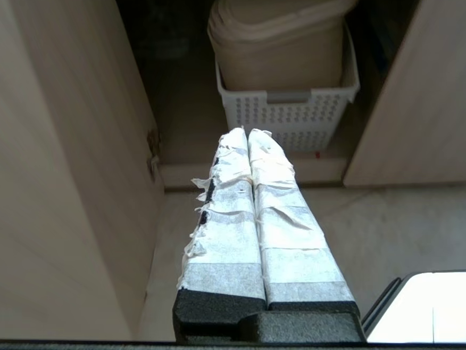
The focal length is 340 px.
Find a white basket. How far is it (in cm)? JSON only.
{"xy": [299, 114], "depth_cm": 67.1}
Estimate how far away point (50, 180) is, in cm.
35.5
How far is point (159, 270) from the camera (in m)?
0.735
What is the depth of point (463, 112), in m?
0.558
